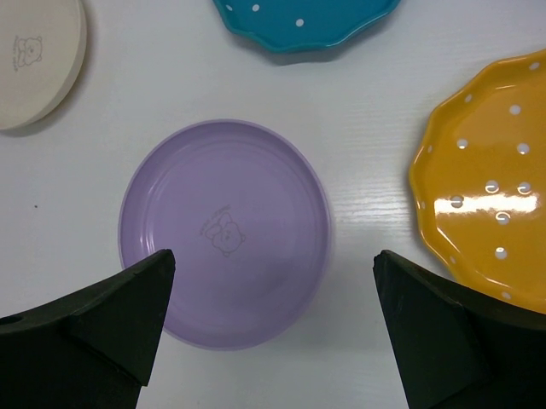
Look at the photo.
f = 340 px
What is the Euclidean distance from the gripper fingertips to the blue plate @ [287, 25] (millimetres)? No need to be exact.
~240 mm.
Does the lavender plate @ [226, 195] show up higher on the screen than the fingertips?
Yes.
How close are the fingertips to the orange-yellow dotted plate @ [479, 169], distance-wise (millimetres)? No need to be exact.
~194 mm.
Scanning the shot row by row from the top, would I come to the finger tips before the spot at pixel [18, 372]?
Yes.
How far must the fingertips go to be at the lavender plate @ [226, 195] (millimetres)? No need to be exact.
~171 mm.
